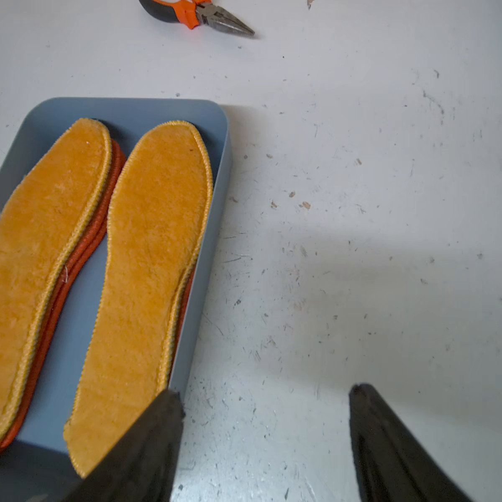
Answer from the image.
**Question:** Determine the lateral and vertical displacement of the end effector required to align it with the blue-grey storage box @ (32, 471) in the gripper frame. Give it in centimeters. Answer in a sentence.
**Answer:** Lining the jaws up with the blue-grey storage box @ (32, 471) requires a translation of 15.5 centimetres to the left and 12.5 centimetres down.

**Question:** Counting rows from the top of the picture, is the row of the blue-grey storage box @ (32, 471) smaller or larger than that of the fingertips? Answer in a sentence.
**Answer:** The row number is larger for the blue-grey storage box @ (32, 471).

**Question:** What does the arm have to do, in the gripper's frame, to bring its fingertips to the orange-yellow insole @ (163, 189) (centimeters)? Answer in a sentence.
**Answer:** The three-part move needed to put the fingertips on the orange-yellow insole @ (163, 189) is 7.5 centimetres to the left, 2.9 centimetres up and 14.5 centimetres forward.

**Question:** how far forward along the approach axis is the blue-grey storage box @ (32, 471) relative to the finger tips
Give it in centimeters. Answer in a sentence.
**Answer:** The approach-axis offset between the TCP and the blue-grey storage box @ (32, 471) is 4.3 centimetres.

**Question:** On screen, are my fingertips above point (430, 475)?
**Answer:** Yes.

